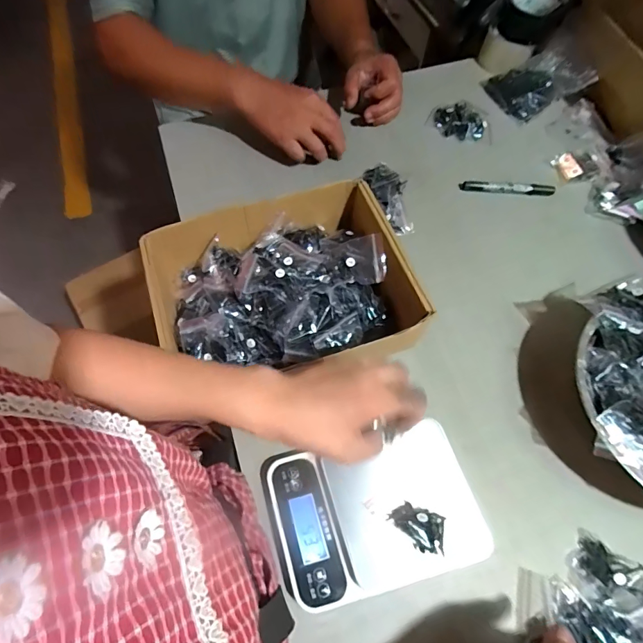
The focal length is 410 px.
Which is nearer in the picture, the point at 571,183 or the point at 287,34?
the point at 571,183

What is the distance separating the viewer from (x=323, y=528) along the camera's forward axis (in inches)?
16.60

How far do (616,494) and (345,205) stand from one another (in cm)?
45.1

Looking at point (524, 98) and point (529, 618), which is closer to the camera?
point (529, 618)

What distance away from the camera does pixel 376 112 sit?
666 mm

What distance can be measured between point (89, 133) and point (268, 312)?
4.988 ft

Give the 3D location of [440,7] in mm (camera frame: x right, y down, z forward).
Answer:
(257, -696, 939)

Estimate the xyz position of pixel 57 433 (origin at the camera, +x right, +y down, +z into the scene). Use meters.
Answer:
(-0.132, 0.056, 0.193)

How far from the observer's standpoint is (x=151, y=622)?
7.62 inches

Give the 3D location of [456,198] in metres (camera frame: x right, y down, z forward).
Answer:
(0.203, -0.188, 0.654)

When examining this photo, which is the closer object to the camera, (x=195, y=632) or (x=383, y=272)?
(x=195, y=632)

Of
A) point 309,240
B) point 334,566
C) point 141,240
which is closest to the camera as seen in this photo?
point 334,566

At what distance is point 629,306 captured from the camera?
483mm

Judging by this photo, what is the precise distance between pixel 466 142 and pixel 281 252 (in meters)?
0.408

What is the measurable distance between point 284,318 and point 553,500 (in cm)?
35.5

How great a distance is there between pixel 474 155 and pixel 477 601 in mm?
618

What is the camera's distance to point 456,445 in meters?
0.497

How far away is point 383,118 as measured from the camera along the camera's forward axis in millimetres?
681

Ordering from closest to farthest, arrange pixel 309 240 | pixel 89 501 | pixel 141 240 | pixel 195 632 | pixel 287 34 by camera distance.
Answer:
pixel 89 501, pixel 195 632, pixel 141 240, pixel 309 240, pixel 287 34

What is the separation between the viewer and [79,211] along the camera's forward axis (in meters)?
1.618

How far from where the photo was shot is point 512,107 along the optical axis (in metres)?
0.714

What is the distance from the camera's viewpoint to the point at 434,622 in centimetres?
41.2

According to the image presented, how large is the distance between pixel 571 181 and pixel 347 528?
61.0 cm
